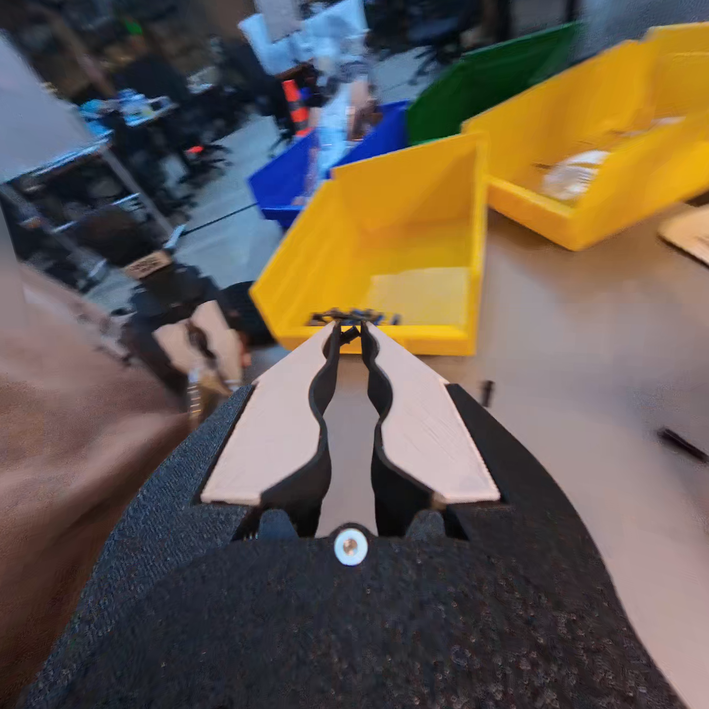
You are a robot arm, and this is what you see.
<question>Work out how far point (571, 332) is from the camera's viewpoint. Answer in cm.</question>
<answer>27.5 centimetres</answer>
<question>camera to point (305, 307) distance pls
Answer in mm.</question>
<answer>369 millimetres</answer>
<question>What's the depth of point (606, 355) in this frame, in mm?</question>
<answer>252 millimetres</answer>
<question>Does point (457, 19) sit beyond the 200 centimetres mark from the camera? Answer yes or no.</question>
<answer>Yes</answer>
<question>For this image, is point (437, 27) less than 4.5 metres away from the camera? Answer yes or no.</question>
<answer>Yes</answer>
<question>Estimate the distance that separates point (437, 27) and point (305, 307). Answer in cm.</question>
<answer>384.4 centimetres</answer>
